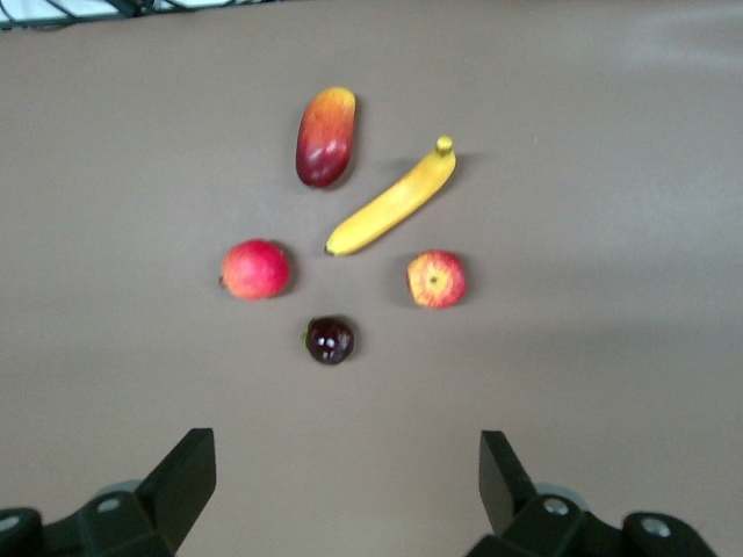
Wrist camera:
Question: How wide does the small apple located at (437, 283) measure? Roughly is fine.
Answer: 6 cm

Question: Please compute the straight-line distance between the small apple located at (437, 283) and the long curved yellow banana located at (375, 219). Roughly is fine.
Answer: 11 cm

